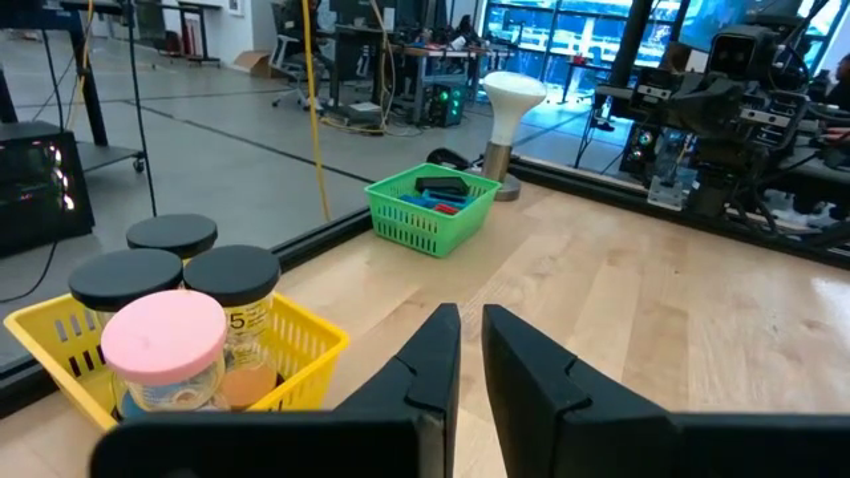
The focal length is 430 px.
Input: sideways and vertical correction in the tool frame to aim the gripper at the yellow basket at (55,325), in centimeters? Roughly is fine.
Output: 22 centimeters left and 7 centimeters down.
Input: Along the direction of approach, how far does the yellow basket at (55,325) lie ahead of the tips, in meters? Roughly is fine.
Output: Roughly 0.11 meters.
